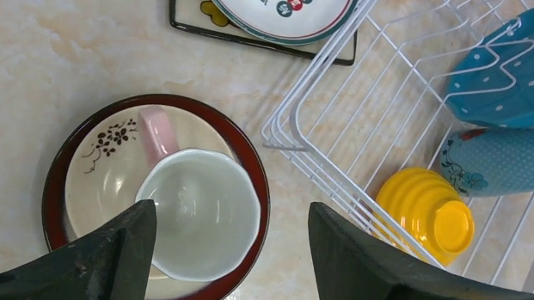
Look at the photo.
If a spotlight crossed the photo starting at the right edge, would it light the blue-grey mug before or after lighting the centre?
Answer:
Before.
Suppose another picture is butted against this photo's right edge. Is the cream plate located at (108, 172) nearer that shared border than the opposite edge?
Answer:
No.
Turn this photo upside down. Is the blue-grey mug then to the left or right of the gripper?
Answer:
Left.
